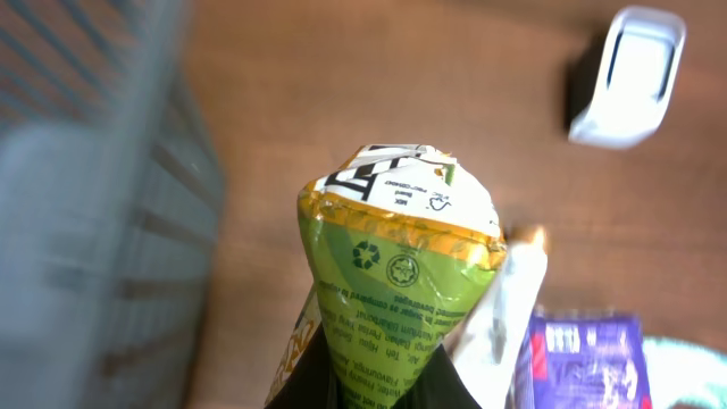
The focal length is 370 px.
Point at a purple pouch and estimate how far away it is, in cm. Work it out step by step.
Location: (582, 364)
Edges: (518, 361), (644, 361)
Apparent size = 644 − 518 = 126 px
Real size ≈ 12.6 cm
Distance = focal length × real size / apparent size = 370 × 12.6 / 126 = 37.0 cm
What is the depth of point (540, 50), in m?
0.498
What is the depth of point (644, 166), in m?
0.475
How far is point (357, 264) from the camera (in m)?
0.062
